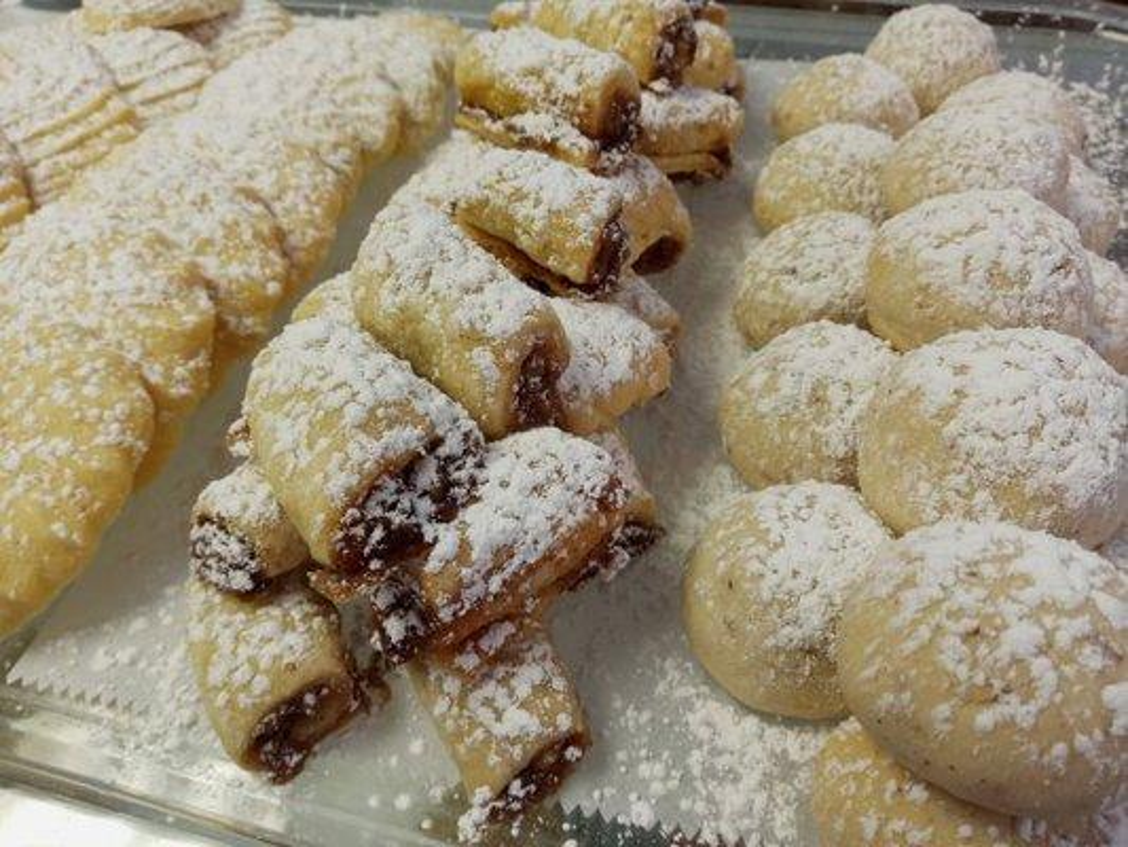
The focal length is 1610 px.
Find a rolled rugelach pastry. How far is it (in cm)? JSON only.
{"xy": [356, 443], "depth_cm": 23.3}
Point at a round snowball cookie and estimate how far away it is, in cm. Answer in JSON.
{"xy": [999, 437], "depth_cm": 24.0}
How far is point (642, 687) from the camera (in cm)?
26.2
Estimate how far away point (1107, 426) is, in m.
0.242
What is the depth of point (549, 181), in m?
0.278
